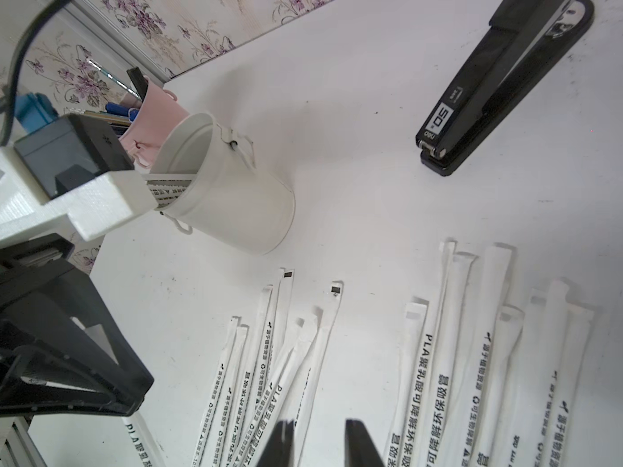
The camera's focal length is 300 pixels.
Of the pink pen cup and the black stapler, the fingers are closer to the black stapler.
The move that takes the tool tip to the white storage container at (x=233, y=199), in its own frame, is 7.3 cm left, 1.7 cm up and 20.2 cm forward.
